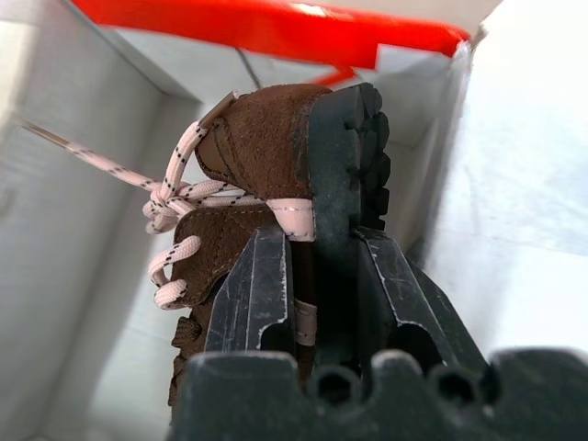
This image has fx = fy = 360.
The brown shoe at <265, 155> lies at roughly 9.6cm from the camera.
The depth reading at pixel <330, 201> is 8.8cm.
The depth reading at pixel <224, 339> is 6.2cm.
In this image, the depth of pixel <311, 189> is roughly 8.9cm.
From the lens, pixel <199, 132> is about 11.3cm away.
